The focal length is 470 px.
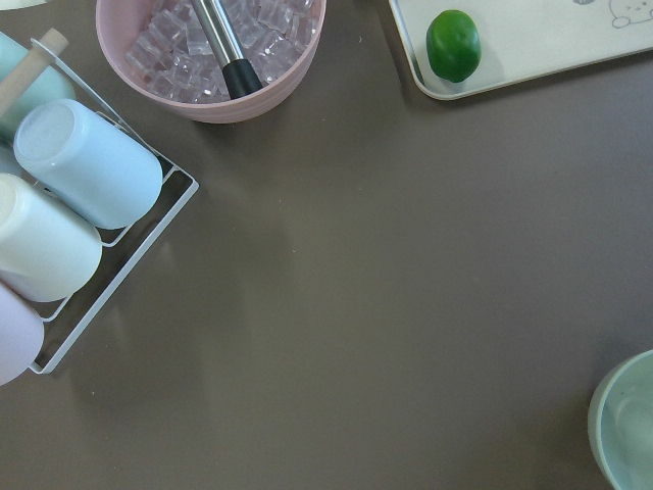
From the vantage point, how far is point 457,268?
1.450 feet

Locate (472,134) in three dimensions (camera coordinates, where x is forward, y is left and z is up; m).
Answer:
(0.469, -0.144, 0.112)

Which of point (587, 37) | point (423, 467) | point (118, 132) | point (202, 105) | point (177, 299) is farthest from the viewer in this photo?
point (587, 37)

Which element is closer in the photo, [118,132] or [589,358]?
[118,132]

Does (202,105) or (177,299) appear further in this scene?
(177,299)

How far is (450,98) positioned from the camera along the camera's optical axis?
0.47 metres

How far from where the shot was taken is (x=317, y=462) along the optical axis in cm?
41.2

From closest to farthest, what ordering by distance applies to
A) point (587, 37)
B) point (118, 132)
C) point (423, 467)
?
1. point (118, 132)
2. point (423, 467)
3. point (587, 37)

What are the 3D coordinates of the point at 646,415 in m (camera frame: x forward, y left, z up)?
(0.404, -0.273, -0.144)

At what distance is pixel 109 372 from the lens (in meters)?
0.44

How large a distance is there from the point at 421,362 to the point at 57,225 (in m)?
0.31

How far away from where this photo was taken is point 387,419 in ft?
1.37

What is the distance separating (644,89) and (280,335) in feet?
1.42

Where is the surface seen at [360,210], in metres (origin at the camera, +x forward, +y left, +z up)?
(0.457, -0.032, 0.036)

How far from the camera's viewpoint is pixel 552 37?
0.49 m

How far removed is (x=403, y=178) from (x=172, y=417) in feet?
1.01

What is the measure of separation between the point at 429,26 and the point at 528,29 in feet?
0.33

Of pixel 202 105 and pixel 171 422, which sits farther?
pixel 171 422

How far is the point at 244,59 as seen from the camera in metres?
0.40

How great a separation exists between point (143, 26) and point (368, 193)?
26.3 cm

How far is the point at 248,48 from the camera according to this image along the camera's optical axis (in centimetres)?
43.2

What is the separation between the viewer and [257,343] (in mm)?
435

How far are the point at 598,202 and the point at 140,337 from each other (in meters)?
0.45
